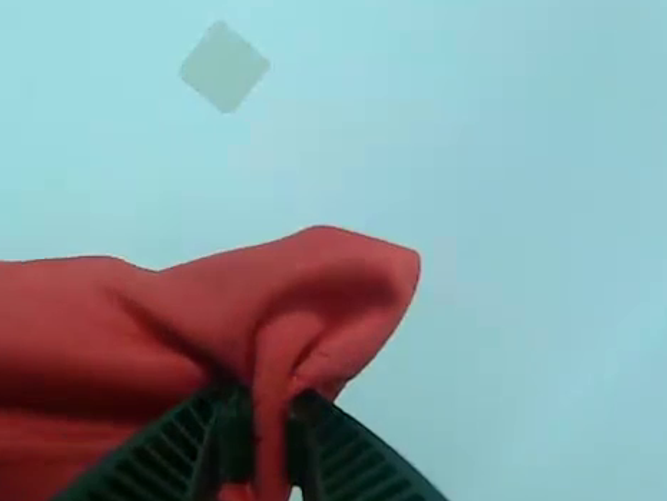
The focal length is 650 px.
In this photo, does pixel (136, 453) lie less than 20 cm from the point the shot was taken from? Answer yes or no. Answer: Yes.
What's the range from the camera to pixel (453, 284)? Answer: Around 57.4 cm.
please estimate depth for pixel (135, 116) Answer: Around 49.3 cm.
Depth of pixel (485, 59) from the viewer? Answer: Around 52.4 cm.
